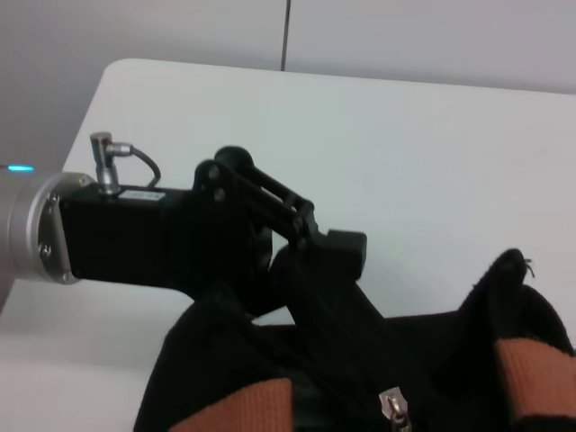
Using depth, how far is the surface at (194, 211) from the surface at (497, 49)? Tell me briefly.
I'd say 50.9 centimetres.
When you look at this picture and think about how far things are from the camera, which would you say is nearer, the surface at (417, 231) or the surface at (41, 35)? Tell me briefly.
Looks like the surface at (417, 231).
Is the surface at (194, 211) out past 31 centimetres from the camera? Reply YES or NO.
NO
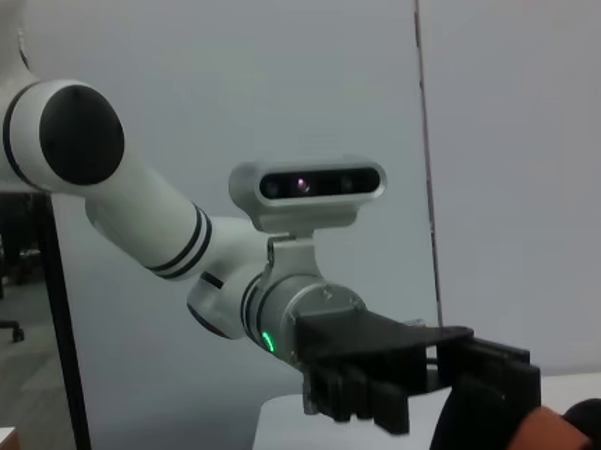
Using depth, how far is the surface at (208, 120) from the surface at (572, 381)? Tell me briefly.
I'd say 44.3 centimetres.
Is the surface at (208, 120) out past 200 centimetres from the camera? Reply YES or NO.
NO
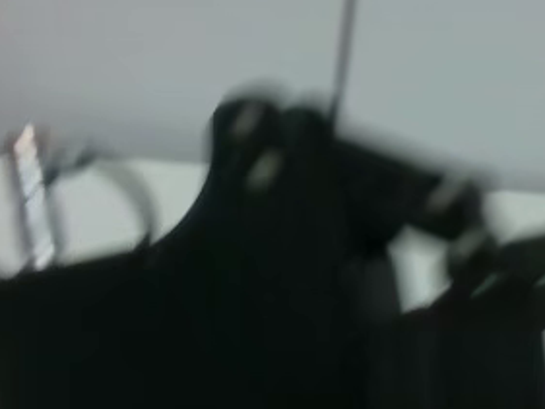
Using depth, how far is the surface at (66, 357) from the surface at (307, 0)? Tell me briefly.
I'd say 42.8 centimetres.
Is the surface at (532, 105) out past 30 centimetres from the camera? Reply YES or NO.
YES
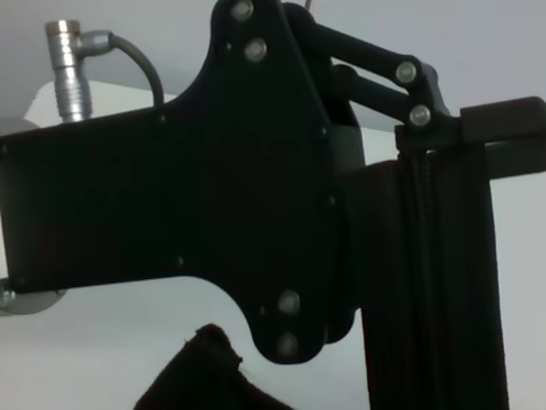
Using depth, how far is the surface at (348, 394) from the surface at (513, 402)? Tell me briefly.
I'd say 9.3 centimetres.
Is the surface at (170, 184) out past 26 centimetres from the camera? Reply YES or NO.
NO
